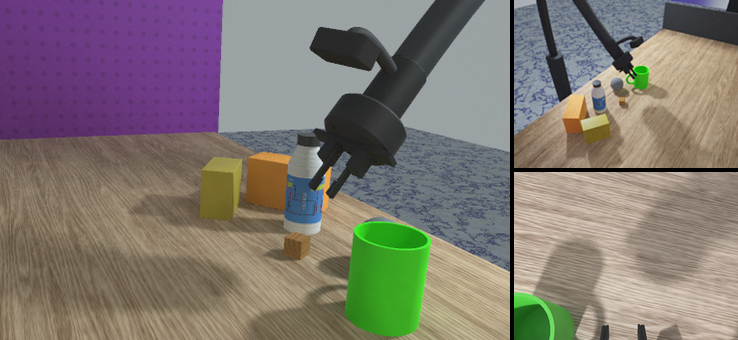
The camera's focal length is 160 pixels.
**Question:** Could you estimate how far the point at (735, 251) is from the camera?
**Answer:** About 10.5 inches

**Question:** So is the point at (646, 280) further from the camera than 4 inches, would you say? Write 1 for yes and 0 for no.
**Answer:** 1

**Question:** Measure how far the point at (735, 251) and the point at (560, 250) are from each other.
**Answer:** About 10.8 inches

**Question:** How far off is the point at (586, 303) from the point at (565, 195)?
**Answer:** About 7.3 inches

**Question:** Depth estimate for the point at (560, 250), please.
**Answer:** About 9.4 inches

